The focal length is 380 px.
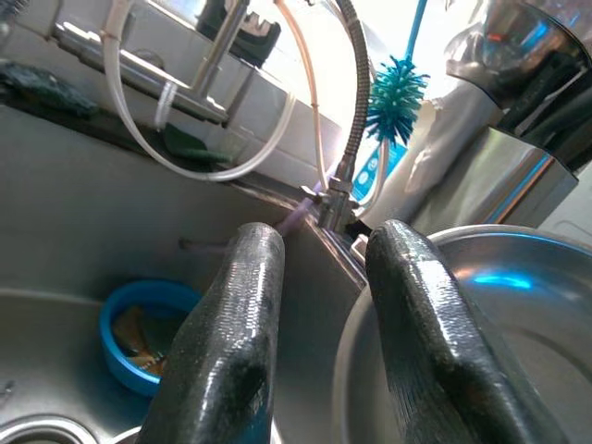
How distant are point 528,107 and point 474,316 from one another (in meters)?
0.461

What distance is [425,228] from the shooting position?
0.483 meters

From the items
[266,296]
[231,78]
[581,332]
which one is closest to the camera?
[266,296]

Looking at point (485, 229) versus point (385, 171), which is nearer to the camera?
point (485, 229)

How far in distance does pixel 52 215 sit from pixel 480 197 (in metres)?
0.484

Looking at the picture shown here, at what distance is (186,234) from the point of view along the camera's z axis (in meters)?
0.472

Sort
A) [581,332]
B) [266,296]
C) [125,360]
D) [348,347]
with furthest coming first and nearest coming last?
1. [125,360]
2. [581,332]
3. [348,347]
4. [266,296]

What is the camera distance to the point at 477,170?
45.4cm

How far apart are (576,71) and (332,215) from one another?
33.0 centimetres

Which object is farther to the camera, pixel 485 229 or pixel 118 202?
pixel 118 202

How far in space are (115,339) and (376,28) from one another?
0.534 meters

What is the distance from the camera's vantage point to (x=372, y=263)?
0.331 feet

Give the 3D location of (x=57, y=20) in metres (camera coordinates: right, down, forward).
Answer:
(-0.219, -0.184, 0.326)

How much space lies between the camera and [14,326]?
0.383m

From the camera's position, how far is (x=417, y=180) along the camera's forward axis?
47.9 centimetres

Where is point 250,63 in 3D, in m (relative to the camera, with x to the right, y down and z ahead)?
(-0.062, -0.198, 0.449)

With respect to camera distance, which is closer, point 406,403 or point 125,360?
point 406,403

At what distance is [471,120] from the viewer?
46.4cm

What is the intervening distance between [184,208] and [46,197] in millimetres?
143

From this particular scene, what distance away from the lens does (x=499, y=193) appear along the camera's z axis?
0.431 meters

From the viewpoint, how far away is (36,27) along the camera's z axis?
0.329 meters

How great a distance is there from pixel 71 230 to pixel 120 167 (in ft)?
0.297

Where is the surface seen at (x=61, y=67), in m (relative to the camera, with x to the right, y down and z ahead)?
(-0.231, -0.151, 0.348)
